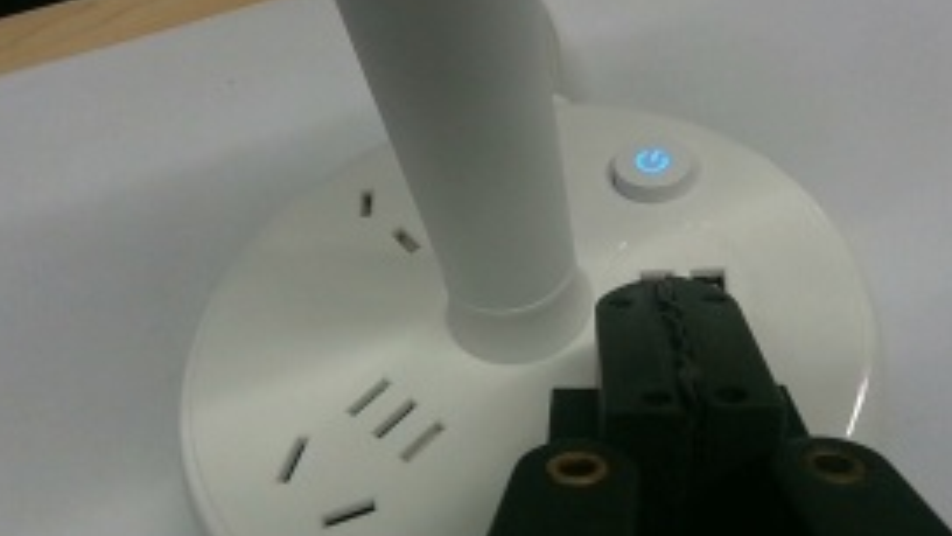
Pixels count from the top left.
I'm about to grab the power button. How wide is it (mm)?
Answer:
The power button: about 16 millimeters.
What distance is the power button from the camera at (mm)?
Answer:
About 142 millimeters.
